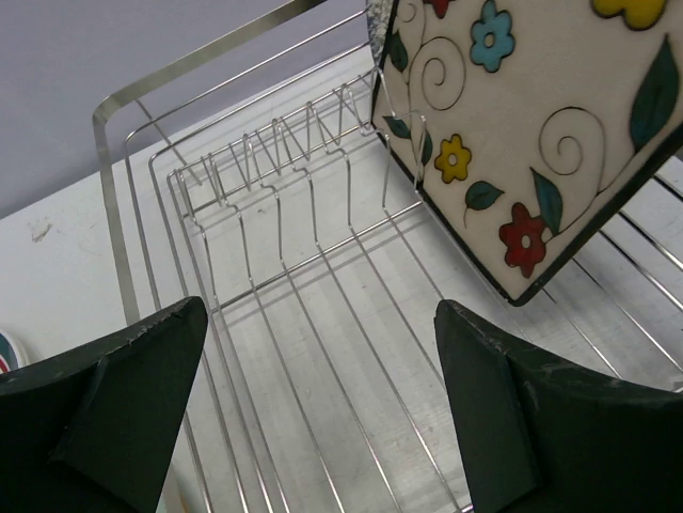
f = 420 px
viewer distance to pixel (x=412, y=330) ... 31.0 centimeters
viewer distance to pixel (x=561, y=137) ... 21.7 centimeters
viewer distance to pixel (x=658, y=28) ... 17.1 centimeters
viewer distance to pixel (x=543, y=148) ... 22.9 centimeters
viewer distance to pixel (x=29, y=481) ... 6.8 centimeters
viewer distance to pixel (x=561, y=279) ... 30.3 centimeters
